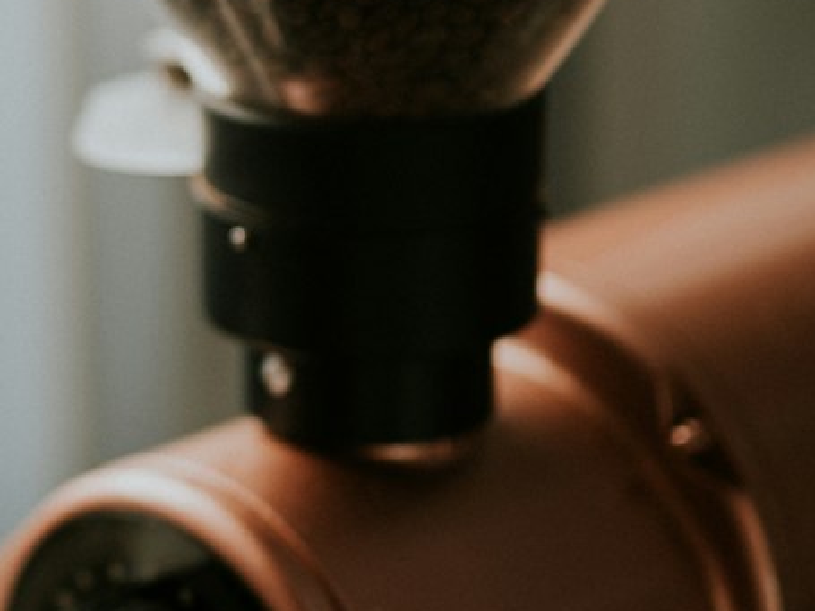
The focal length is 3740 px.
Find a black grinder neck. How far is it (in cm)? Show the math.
Location: (369, 266)
Opposite edges: (350, 450), (386, 117)
Span in pixels = sqrt((386 - 350)^2 + (450 - 117)^2) = 335 px
Real span: about 6.1 cm
Distance = focal length * real span / span in pixels = 3740 * 6.1 / 335 = 68.1 cm
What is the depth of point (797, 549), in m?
0.714
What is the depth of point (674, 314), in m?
0.730
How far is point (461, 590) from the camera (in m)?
0.690
